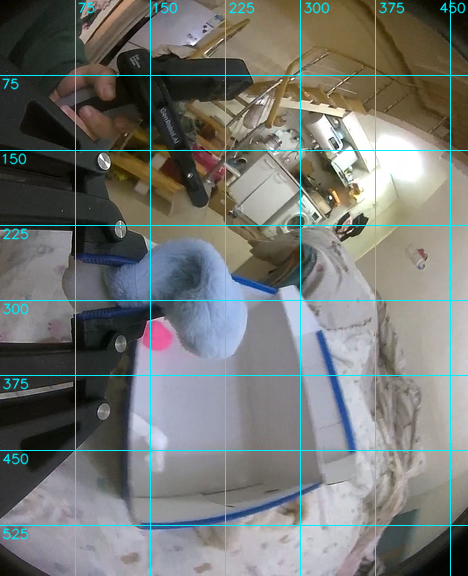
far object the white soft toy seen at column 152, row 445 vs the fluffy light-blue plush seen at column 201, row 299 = The white soft toy
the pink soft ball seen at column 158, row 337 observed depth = 31.9 cm
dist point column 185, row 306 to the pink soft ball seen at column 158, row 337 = 25.0 cm
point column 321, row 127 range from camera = 205.6 cm
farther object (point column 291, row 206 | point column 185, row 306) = Point column 291, row 206
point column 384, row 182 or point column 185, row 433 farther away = Point column 384, row 182
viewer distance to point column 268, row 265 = 106.0 cm
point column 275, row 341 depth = 35.7 cm
